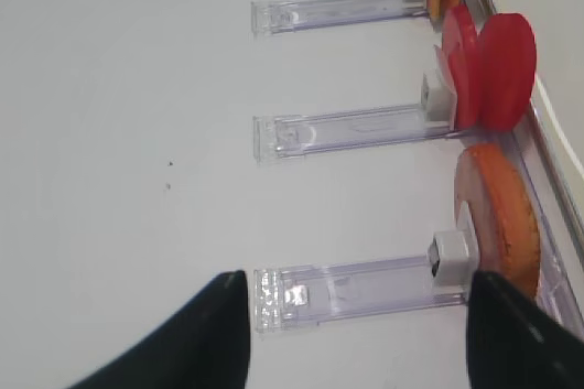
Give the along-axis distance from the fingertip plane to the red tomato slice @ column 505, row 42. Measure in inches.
10in.
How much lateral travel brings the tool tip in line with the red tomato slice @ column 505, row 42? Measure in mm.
97mm right.
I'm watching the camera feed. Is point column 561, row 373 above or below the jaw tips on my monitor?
Below.
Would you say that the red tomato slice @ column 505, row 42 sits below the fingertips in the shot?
No.
